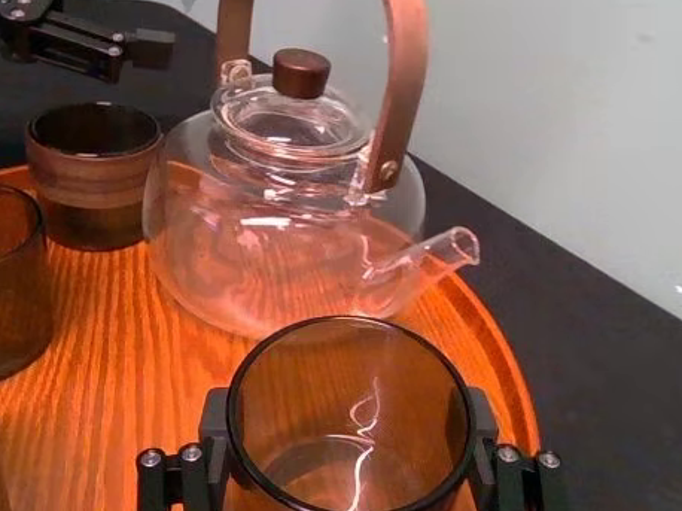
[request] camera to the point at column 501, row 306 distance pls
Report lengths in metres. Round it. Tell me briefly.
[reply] The point at column 501, row 306 sits about 0.35 m away.
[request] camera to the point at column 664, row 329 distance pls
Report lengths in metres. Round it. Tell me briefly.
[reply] Maybe 0.36 m.
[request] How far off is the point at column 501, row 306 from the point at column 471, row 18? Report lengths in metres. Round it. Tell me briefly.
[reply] Straight line: 0.23 m.
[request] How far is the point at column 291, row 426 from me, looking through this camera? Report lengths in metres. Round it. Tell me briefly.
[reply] The camera is 0.20 m from the point at column 291, row 426.
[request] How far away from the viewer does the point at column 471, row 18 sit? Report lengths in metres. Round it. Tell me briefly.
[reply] Roughly 0.44 m from the viewpoint.
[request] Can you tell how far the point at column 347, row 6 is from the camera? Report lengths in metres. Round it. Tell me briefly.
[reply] I'd say 0.53 m.
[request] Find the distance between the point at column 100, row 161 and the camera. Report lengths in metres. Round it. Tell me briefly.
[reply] I'd estimate 0.28 m.
